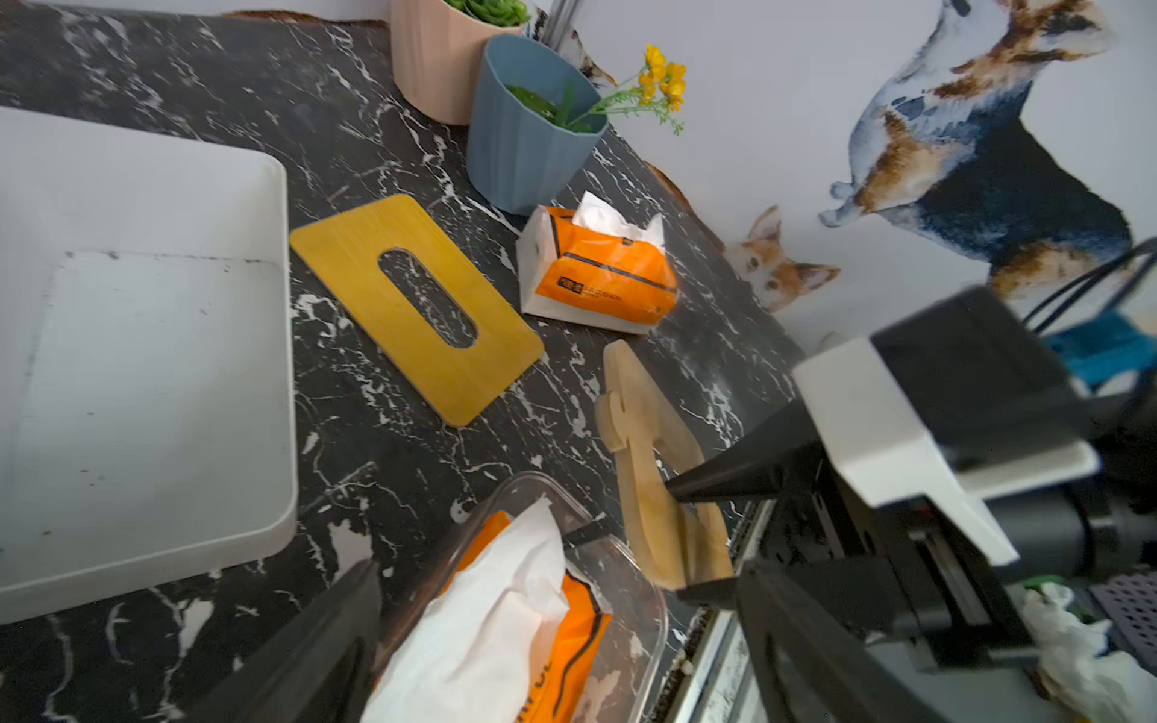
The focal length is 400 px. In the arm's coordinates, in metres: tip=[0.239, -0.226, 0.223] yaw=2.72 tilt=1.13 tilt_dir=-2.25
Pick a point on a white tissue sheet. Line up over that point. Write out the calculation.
White tissue sheet: pixel (472, 651)
Spot straight below the gripper: (452, 610)
Error right in the image ≈ 0.014 m
Error up in the image ≈ -0.014 m
Image right, in the arm's axes = (cos(yaw), sin(yaw)) = (cos(2.72), sin(2.72)) = (-0.912, 0.409)
Image up, in the arm's axes = (-sin(yaw), cos(yaw)) = (-0.409, -0.912)
Move = error right × image right + error up × image up = 0.014 × (-0.912, 0.409) + (-0.014) × (-0.409, -0.912) = (-0.007, 0.018) m
Target = tip + move = (0.239, -0.226) + (-0.007, 0.018) = (0.232, -0.208) m
Length of the move = √((-0.007)² + 0.018²) = 0.019 m
Lined up before the move (within 0.02 m)? 0.019 < 0.02, so yes
